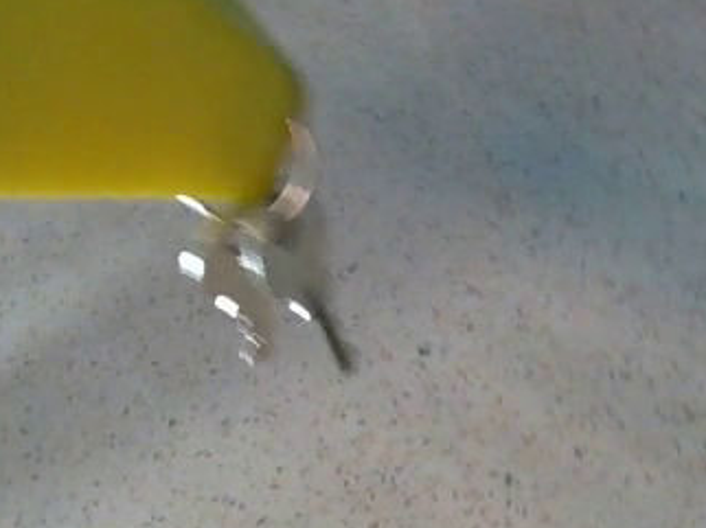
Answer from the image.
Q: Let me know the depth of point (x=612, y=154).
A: Somewhere near 38.4 cm.
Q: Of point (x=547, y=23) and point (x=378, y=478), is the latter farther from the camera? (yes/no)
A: no
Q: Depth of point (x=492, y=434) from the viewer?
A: Looks like 31.2 cm.
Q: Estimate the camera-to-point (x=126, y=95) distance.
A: Point (x=126, y=95) sits about 8.5 cm away.
